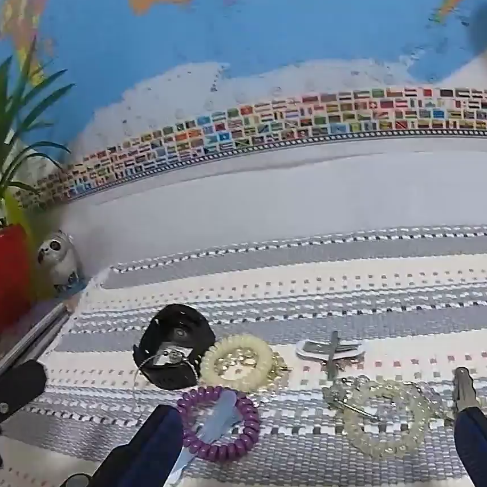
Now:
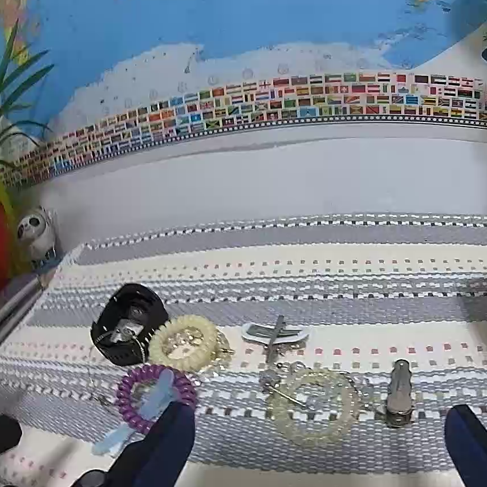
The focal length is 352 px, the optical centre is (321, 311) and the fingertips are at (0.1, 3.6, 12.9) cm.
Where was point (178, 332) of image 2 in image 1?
[229, 352]
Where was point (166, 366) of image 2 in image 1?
[224, 388]
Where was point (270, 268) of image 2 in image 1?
[313, 286]
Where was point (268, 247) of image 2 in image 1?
[308, 265]
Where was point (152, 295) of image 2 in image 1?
[199, 315]
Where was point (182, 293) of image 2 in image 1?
[224, 313]
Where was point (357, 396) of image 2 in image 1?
[426, 404]
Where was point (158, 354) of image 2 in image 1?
[211, 376]
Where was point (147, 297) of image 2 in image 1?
[193, 318]
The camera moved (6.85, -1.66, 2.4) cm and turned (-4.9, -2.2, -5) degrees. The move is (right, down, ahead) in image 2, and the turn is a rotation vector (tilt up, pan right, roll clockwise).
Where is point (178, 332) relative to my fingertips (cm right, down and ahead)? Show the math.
In image 1: (229, 352)
Lens distortion: too large to triangulate
Depth ≈ 25.7 cm
Right of the camera ≈ -11.2 cm
Down from the camera ≈ 1.6 cm
Offset = (right, down, depth) − fingertips = (-11.2, 1.6, 25.7) − (0.1, 3.6, 12.9) = (-11.3, -2.0, 12.8) cm
Between the fingers? no
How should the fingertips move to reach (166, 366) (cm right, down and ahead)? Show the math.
In image 1: (224, 388)
Lens distortion: too large to triangulate
Depth ≈ 21.6 cm
Right of the camera ≈ -10.4 cm
Down from the camera ≈ 3.7 cm
Offset = (right, down, depth) − fingertips = (-10.4, 3.7, 21.6) − (0.1, 3.6, 12.9) = (-10.5, 0.1, 8.7) cm
Between the fingers? no
